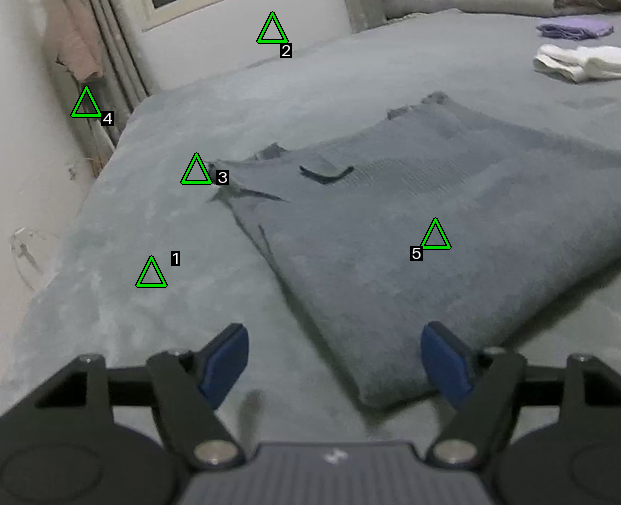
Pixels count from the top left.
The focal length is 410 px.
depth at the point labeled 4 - 2.025 m
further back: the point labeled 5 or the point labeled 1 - the point labeled 1
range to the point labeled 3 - 0.514 m
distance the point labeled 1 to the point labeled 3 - 0.243 m
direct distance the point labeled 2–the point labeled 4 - 1.268 m
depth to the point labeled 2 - 2.328 m
